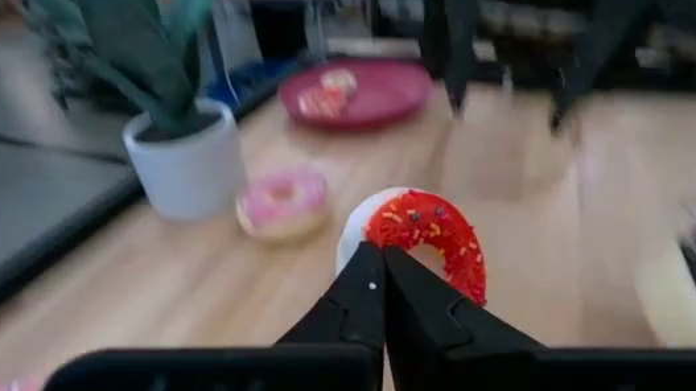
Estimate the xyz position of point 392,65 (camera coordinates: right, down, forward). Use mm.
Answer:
(64, -188, 617)

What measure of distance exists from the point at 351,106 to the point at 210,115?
0.673 feet

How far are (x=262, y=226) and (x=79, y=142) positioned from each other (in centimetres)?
296.2

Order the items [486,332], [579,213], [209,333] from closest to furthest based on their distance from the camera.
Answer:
[486,332] < [209,333] < [579,213]

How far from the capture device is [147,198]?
0.422m

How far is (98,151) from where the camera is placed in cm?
261.0

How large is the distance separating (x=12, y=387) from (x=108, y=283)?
11.0 centimetres

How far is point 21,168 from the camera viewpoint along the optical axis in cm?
251.7

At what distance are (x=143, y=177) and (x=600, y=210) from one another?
38.7cm

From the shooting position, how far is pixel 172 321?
291mm

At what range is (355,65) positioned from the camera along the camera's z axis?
63.7cm

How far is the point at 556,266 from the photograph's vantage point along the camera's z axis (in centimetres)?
30.2

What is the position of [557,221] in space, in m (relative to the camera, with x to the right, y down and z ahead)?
(0.167, 0.020, 0.341)

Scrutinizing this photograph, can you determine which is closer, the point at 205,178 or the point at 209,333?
the point at 209,333

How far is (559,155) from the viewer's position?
424mm

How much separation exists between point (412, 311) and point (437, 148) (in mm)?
399

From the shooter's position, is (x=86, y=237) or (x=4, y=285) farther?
(x=86, y=237)

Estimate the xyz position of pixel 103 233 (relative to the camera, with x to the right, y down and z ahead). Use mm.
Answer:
(-220, 34, 381)

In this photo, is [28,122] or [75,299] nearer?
[75,299]

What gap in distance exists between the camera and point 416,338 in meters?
0.070

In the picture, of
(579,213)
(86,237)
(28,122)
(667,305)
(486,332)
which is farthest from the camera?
(28,122)

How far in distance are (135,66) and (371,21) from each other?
17.7 centimetres

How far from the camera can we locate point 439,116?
0.518m
